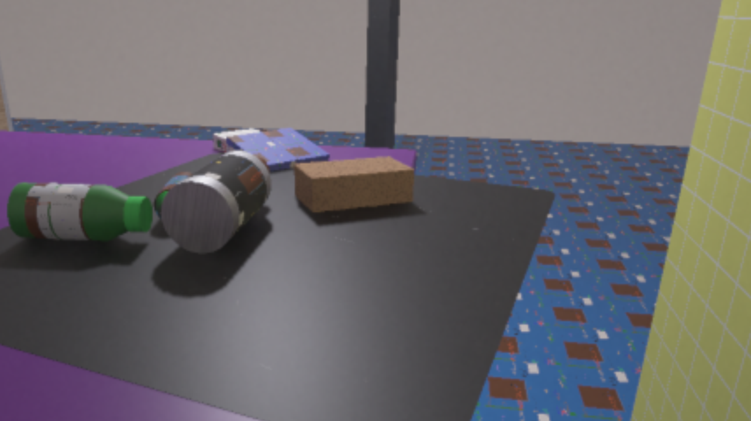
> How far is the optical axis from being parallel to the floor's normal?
About 72 degrees
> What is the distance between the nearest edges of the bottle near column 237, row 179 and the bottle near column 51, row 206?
About 2.1 cm
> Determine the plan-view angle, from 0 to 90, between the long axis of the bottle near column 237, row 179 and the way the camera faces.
About 7 degrees
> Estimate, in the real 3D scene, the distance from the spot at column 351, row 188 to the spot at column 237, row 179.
About 13.2 cm
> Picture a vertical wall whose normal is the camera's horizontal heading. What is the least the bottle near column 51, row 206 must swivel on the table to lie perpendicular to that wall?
About 89 degrees
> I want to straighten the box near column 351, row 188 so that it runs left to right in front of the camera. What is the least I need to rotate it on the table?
About 24 degrees
